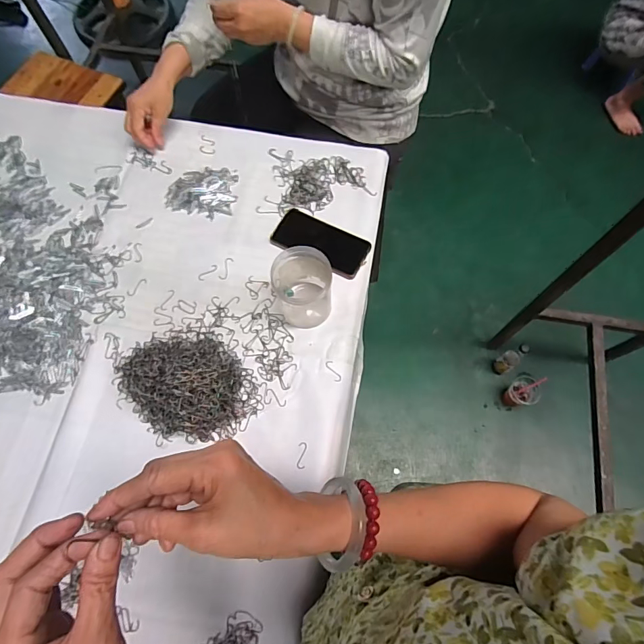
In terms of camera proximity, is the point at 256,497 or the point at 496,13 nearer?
the point at 256,497

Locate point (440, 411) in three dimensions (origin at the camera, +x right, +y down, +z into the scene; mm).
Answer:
(418, 316, 1390)

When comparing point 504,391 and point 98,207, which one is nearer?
point 98,207

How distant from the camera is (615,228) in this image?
819 millimetres

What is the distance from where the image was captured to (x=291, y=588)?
528 millimetres

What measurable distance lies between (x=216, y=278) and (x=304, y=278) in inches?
6.15

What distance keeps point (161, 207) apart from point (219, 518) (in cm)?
68.2

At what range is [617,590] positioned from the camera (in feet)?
0.54

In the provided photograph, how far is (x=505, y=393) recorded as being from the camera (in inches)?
54.79

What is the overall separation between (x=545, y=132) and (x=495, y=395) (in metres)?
1.41

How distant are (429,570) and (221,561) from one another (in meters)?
0.32

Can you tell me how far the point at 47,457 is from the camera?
2.017 feet

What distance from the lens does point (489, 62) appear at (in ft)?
6.83

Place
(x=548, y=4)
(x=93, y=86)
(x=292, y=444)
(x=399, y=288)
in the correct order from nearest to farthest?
(x=292, y=444) → (x=93, y=86) → (x=399, y=288) → (x=548, y=4)

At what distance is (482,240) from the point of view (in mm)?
1636

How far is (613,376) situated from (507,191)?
0.84 m

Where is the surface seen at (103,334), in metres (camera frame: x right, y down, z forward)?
(-0.359, 0.022, 0.687)

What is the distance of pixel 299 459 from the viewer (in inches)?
23.53

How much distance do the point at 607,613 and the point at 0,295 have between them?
2.857 feet

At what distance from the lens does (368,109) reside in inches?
33.83

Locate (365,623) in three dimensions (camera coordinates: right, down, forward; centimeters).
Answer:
(3.5, 23.7, 30.4)

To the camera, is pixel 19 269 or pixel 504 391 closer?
pixel 19 269

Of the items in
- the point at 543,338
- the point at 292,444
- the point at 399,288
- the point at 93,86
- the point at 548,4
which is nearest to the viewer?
the point at 292,444
